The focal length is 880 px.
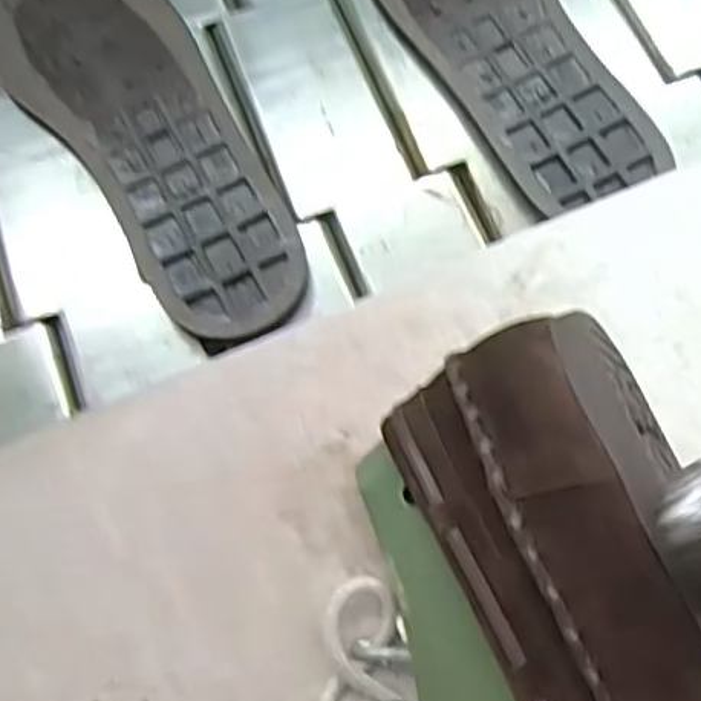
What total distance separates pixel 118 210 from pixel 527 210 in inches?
7.14

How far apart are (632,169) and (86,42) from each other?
26.7 centimetres

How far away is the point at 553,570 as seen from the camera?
0.685 ft

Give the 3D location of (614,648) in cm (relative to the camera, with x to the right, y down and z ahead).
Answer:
(6.2, 7.0, 19.8)

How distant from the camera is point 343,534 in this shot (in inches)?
11.26

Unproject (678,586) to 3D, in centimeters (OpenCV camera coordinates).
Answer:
(7.8, 5.6, 20.0)

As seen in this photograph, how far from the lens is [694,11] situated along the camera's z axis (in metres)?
0.425

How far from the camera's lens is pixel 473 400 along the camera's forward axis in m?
0.237

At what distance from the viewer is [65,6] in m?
0.453

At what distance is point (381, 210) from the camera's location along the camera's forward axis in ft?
1.295

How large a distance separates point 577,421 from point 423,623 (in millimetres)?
76

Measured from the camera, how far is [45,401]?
377 mm

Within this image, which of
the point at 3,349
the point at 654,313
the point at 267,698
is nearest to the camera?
the point at 267,698

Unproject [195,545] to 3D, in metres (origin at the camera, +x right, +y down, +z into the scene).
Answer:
(-0.050, 0.064, 0.287)

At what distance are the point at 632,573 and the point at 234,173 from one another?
26.8 cm

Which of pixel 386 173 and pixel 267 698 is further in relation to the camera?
pixel 386 173

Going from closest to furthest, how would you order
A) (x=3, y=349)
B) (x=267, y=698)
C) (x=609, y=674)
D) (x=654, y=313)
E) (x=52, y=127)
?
(x=609, y=674), (x=267, y=698), (x=654, y=313), (x=3, y=349), (x=52, y=127)

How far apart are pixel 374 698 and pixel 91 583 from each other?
0.322 ft

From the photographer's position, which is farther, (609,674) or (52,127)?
(52,127)

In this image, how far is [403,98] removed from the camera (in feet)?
1.380

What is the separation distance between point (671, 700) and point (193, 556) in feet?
0.512

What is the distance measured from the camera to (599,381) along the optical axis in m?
0.223

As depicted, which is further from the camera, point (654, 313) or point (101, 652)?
point (654, 313)
